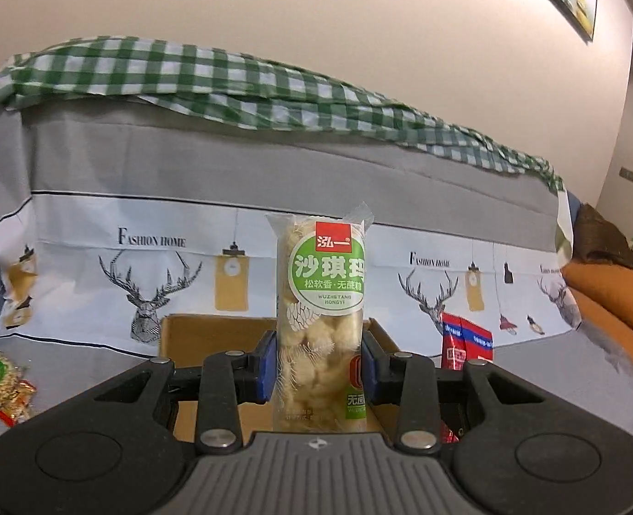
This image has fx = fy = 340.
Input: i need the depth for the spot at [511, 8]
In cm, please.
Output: ~80.7 centimetres
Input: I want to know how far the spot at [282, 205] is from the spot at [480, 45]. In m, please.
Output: ~0.827 metres
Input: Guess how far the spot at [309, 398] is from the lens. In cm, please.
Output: ~12.9 centimetres
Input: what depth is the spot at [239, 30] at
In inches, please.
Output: ~24.2 inches
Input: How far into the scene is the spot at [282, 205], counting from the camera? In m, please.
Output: ~0.644 metres
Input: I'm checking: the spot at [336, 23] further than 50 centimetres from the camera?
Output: yes
